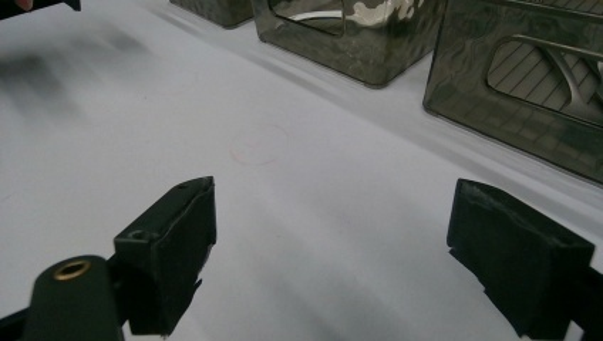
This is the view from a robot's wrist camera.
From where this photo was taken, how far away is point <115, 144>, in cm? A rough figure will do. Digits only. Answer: 22
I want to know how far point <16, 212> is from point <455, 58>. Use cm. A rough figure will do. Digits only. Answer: 28
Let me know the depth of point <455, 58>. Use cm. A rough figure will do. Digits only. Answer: 17
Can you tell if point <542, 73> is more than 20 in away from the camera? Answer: no
